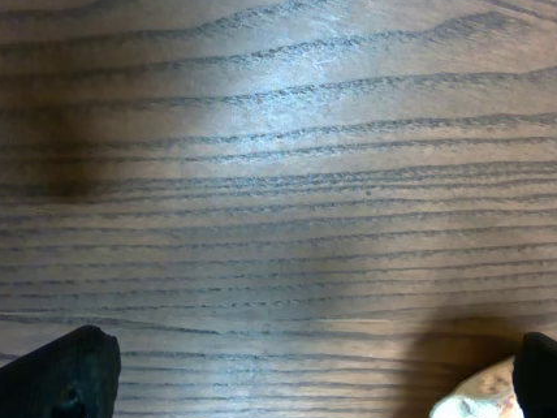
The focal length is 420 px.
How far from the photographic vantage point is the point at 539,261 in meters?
0.172

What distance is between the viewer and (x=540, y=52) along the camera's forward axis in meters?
0.148

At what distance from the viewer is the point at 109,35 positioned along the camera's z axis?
12.1cm

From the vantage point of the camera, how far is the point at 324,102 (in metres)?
0.138

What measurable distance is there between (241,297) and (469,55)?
0.383 feet

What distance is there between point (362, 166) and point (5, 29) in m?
0.111

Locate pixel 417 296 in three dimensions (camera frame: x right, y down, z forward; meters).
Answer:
(0.055, 0.035, 0.164)

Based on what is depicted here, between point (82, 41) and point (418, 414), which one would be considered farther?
point (418, 414)

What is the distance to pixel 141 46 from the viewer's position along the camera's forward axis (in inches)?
4.85

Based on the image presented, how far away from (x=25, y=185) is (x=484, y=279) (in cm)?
16.7

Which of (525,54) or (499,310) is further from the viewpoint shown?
(499,310)

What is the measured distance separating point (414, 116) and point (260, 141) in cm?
5.5

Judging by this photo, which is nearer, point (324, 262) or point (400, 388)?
point (324, 262)

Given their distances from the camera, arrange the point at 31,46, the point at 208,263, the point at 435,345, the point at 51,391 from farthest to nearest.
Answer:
the point at 435,345, the point at 208,263, the point at 31,46, the point at 51,391

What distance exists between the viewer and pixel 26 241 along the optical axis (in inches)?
5.14

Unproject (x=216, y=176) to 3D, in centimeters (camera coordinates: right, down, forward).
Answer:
(-1.9, -1.0, 13.7)

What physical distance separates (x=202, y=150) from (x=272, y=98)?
2.8 centimetres

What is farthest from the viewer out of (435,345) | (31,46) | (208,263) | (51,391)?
(435,345)

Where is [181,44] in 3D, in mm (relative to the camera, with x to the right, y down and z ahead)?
(-28, -48, 125)

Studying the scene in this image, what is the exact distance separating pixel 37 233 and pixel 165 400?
72 millimetres

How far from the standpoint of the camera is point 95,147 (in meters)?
0.128

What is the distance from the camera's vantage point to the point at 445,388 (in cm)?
18.0

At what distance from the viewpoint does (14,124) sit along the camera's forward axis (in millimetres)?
122
